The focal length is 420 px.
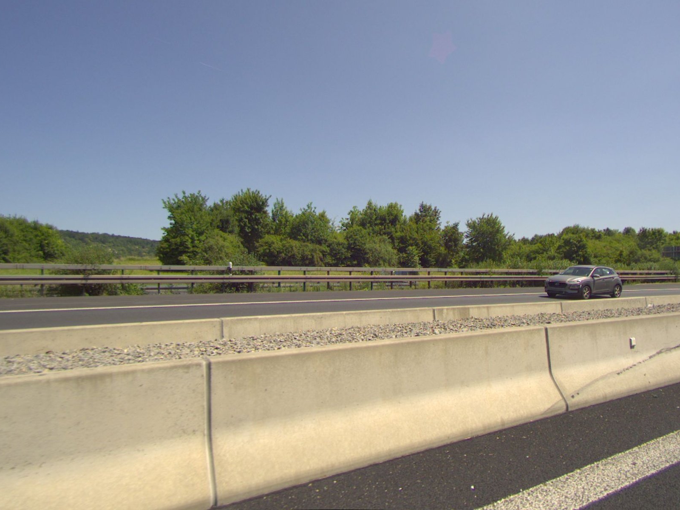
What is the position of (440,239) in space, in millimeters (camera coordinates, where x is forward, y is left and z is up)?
(54425, -13125, 1929)

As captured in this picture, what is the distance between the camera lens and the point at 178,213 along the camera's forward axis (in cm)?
4000

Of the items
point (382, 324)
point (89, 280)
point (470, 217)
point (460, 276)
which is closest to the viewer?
point (382, 324)

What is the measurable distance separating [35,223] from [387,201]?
5706cm

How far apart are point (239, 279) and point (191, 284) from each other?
215 cm

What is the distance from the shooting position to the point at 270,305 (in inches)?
503

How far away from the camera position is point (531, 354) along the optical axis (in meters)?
4.30

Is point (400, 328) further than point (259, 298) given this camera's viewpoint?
No

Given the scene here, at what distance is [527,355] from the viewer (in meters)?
4.25

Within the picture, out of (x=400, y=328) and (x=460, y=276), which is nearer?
(x=400, y=328)

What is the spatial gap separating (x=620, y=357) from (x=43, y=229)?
272 ft

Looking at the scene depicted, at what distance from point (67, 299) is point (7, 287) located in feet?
15.3

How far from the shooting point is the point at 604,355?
496 centimetres

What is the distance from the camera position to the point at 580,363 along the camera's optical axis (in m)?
4.71

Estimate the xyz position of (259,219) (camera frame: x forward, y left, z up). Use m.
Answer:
(52.45, 10.10, 4.23)

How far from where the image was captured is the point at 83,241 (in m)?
16.8

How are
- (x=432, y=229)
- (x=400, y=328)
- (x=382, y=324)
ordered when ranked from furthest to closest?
(x=432, y=229), (x=382, y=324), (x=400, y=328)

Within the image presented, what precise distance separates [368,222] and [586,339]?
49248 millimetres

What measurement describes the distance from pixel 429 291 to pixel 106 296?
523 inches

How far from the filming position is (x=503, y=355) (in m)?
4.05

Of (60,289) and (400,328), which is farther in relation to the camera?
(60,289)

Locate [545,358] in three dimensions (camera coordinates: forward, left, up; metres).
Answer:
(4.39, -2.17, -1.05)

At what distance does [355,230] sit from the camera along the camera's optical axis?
154ft
